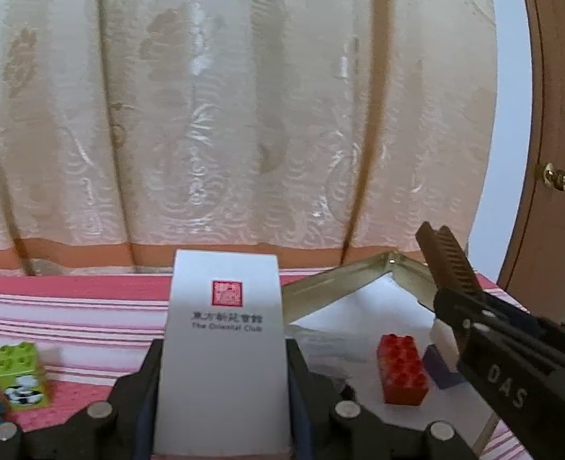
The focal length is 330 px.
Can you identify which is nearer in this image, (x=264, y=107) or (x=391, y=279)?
(x=264, y=107)

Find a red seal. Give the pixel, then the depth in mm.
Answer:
[227, 294], 109 mm

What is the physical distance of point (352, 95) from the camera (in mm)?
340

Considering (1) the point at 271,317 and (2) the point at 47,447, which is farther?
(1) the point at 271,317

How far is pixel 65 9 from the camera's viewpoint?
0.698 feet

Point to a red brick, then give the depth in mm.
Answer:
[401,373], 214 mm

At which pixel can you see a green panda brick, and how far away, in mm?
(21, 375), 140 mm

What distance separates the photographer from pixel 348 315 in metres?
0.310

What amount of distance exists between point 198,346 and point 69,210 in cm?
30.2

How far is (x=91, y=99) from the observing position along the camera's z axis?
26.5cm

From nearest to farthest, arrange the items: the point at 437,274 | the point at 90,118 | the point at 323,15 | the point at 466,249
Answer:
1. the point at 437,274
2. the point at 90,118
3. the point at 323,15
4. the point at 466,249

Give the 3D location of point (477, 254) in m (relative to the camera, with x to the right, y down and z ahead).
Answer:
(0.428, 0.039, 0.615)

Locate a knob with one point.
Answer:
(555, 177)

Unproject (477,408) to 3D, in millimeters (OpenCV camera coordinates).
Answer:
(173, 138, 207)

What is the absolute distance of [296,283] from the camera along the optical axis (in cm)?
28.0

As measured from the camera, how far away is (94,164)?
0.954 ft

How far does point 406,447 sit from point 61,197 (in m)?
0.370

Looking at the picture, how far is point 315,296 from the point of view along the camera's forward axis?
0.303 meters

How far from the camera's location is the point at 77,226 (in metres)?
0.313

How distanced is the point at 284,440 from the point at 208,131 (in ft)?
0.982

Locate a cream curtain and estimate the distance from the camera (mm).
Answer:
(153,89), 293 mm

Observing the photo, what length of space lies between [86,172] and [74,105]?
0.242ft

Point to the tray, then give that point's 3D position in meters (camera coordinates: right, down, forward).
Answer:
(344,280), at (0.065, 0.051, 0.330)
